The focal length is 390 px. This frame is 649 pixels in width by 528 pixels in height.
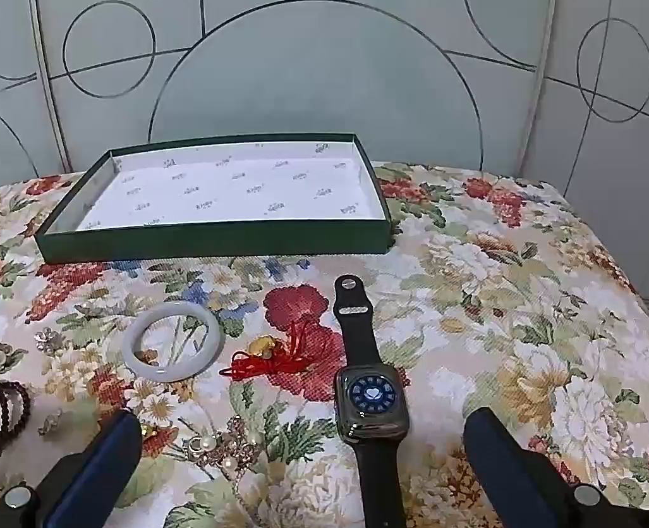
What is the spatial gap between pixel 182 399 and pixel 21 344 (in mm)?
155

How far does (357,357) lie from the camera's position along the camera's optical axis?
0.795ft

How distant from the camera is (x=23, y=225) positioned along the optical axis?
371 mm

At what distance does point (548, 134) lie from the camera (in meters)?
0.534

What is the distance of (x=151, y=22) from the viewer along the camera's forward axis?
0.401 m

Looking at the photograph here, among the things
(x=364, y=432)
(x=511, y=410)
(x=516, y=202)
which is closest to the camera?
(x=364, y=432)

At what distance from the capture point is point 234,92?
1.561 feet

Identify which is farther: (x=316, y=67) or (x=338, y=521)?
(x=316, y=67)

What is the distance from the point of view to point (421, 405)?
0.219 meters

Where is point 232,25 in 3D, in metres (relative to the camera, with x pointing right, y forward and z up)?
(-0.111, 0.418, 0.306)

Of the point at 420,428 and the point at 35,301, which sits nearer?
the point at 420,428

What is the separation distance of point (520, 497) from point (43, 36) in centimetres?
66.8

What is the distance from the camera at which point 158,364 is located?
232 millimetres

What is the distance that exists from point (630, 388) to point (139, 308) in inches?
15.58

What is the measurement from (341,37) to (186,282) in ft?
1.181

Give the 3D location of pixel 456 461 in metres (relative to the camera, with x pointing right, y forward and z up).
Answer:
(0.076, 0.189, -0.108)

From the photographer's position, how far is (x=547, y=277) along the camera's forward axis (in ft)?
1.073

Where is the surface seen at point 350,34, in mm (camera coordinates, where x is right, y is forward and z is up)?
(36, 433, 293)

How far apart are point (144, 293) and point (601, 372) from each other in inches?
14.56

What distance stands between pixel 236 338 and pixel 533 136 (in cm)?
54.9

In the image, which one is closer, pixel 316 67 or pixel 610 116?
pixel 316 67

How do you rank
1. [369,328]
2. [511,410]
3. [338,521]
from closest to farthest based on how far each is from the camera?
[338,521], [511,410], [369,328]

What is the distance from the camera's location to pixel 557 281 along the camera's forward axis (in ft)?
1.065
